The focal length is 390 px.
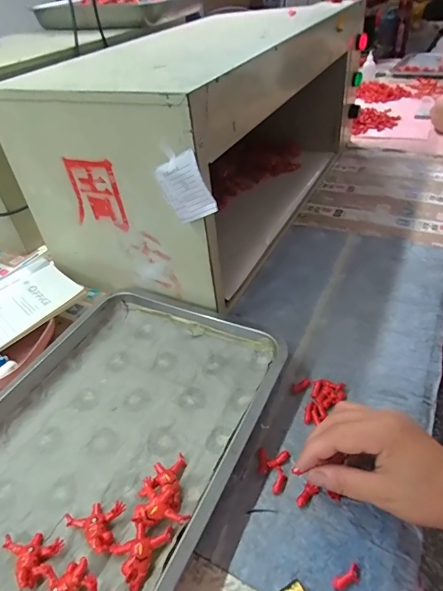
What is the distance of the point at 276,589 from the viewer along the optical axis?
0.975ft

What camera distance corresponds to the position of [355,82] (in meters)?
0.754

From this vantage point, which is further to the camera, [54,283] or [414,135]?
[414,135]

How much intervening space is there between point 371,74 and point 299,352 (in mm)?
1003

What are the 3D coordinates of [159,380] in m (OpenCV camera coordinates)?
(-0.070, 0.096, 0.446)

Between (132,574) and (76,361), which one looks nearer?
(132,574)

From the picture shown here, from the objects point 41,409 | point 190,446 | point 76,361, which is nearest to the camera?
point 190,446

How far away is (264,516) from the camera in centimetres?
33.4

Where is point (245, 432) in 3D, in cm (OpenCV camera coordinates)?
(2.1, 12.2, 35.4)

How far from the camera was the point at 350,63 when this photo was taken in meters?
0.720

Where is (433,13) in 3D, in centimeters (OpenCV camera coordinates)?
(93.5, -124.1, 172.7)

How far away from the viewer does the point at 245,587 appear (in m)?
0.299

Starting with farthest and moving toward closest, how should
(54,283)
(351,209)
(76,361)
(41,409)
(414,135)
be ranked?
(414,135), (351,209), (54,283), (76,361), (41,409)

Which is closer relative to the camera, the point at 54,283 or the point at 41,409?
the point at 41,409

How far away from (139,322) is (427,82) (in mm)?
1005

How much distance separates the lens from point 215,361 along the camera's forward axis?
0.461m

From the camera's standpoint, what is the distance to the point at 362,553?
30.9 cm

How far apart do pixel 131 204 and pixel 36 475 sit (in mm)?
292

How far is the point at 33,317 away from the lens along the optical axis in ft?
1.616

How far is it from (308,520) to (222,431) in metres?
0.106

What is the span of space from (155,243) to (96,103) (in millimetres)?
160

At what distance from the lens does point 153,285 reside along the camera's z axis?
513 millimetres

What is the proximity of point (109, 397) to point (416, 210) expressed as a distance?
0.555 meters
